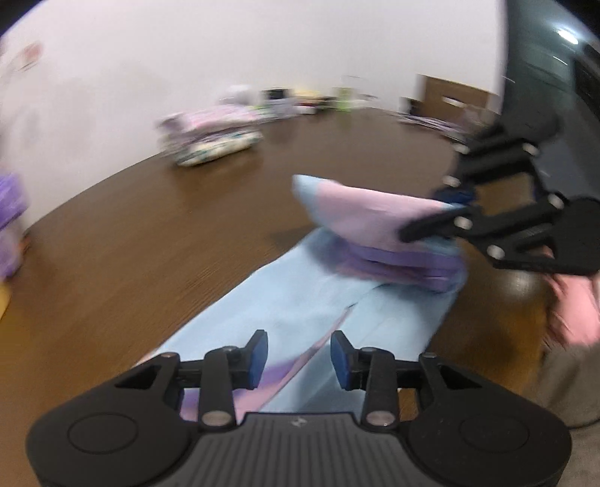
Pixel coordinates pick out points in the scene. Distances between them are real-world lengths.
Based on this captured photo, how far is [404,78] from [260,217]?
162.0 cm

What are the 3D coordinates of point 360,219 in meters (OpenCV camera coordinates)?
(0.044, -0.038, 0.200)

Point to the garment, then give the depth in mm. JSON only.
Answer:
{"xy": [311, 300], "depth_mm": 211}

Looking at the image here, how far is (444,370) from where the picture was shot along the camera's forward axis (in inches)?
3.28

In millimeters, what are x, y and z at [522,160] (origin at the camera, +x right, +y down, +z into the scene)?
(135, -68, 120)

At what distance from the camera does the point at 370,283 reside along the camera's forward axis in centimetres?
21.6

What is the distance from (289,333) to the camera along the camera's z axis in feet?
0.617

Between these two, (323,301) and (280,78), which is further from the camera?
(280,78)

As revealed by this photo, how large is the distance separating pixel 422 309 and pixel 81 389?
0.275 metres

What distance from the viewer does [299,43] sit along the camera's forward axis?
74.0 centimetres

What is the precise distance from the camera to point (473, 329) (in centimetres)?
19.0

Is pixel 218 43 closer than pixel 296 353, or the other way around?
pixel 296 353

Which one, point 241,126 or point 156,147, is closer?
point 241,126

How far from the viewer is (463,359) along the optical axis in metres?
0.172

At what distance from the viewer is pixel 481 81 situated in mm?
1029

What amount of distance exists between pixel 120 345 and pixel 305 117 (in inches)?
33.72

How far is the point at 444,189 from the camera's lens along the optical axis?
0.161m

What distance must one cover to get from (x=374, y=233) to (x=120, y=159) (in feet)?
2.121
